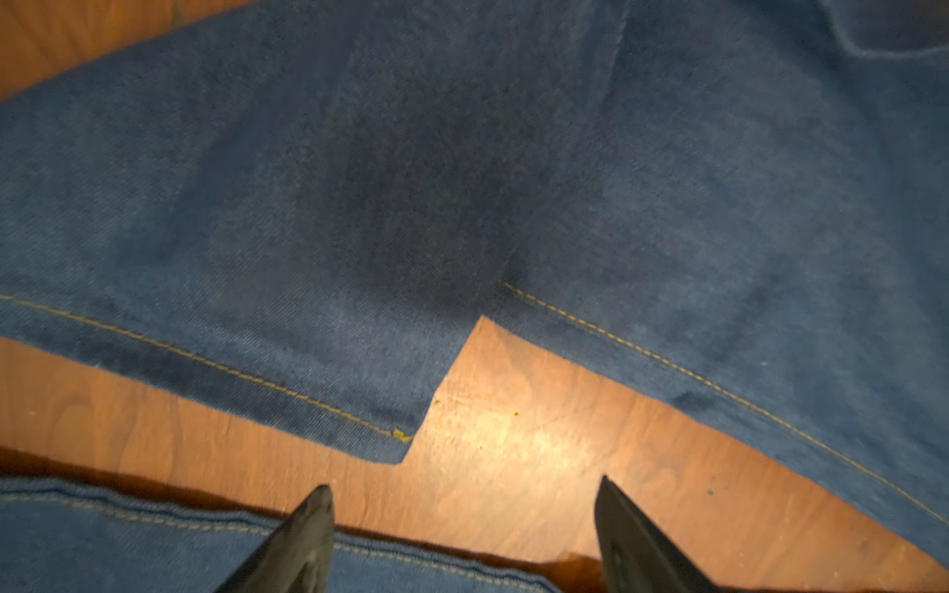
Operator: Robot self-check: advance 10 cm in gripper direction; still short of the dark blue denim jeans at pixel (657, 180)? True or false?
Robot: false
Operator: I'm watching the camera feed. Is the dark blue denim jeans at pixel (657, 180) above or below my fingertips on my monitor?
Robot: In the picture, the dark blue denim jeans at pixel (657, 180) is above the fingertips.
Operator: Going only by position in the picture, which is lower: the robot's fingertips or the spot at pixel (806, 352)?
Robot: The robot's fingertips are lower in the picture.
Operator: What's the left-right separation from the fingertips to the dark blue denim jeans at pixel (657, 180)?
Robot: Something like 7.1 cm right.
